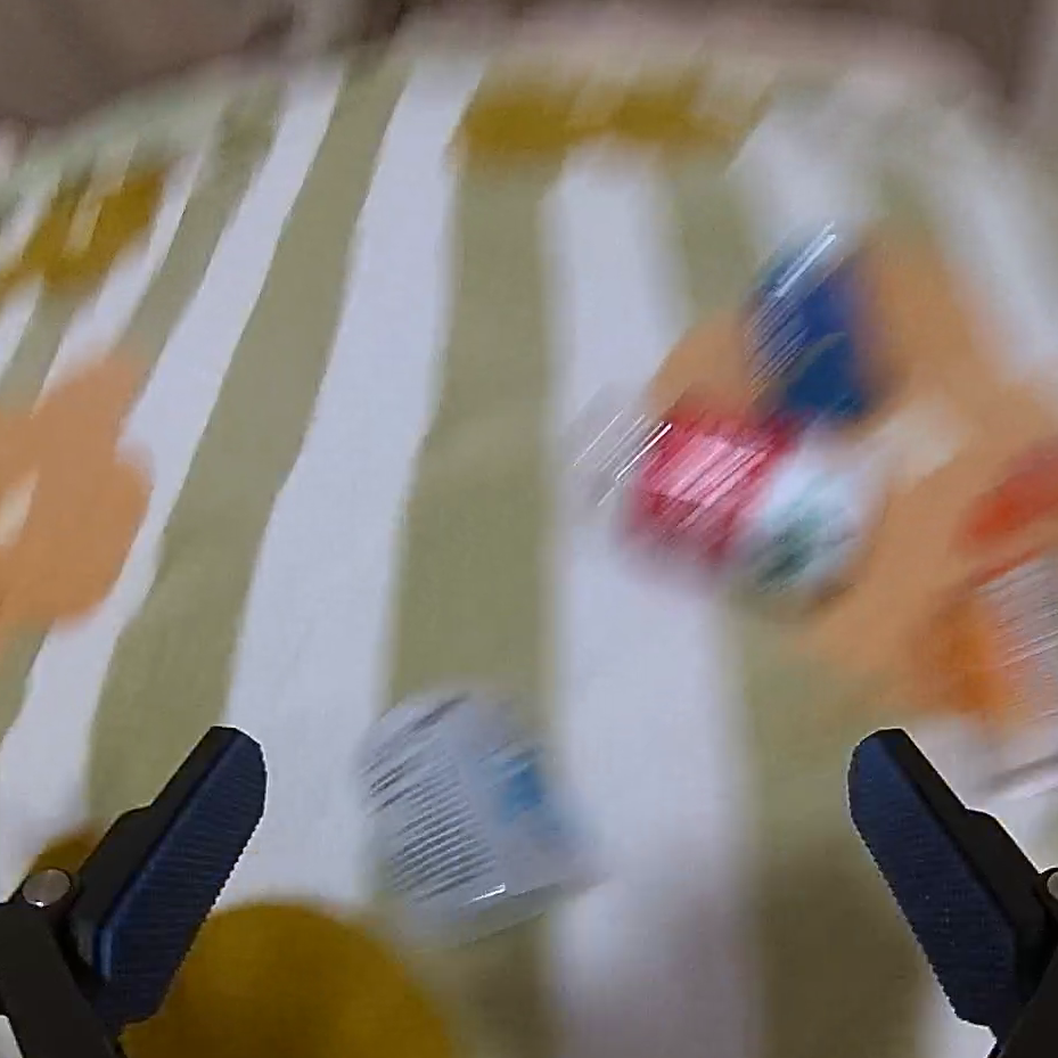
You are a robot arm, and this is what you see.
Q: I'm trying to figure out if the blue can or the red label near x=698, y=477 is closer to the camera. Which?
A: The red label is the nearer one.
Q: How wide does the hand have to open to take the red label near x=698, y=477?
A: My estimate is 4.6 centimeters.
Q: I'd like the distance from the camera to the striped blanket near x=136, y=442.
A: It's 36.6 centimeters away.
